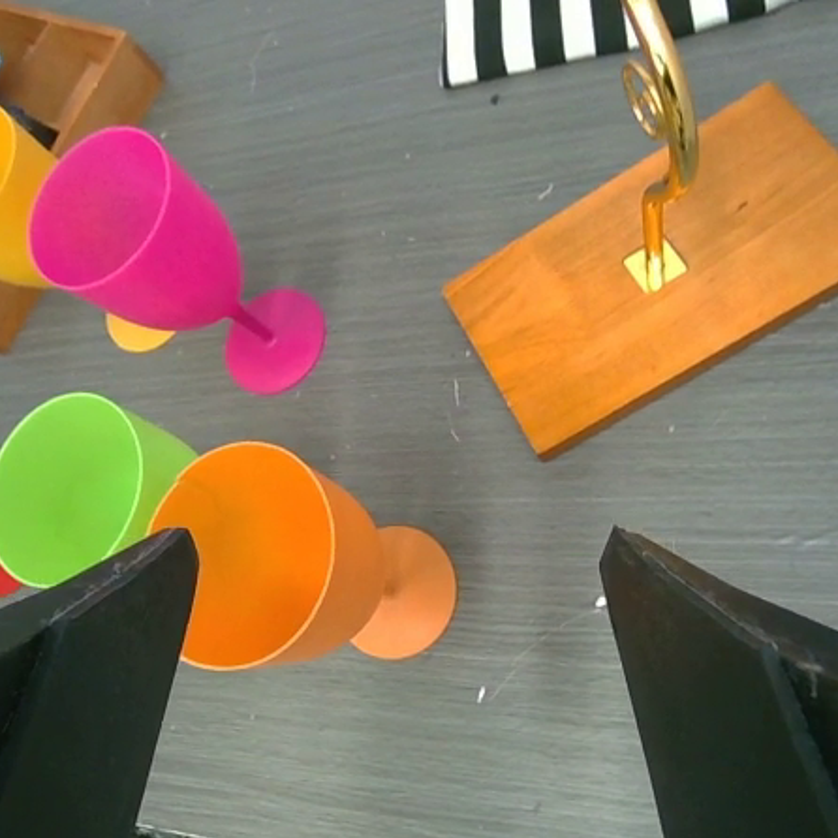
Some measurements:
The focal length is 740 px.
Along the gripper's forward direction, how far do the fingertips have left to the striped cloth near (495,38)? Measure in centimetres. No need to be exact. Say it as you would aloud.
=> forty-four centimetres
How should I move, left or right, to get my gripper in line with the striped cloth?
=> right
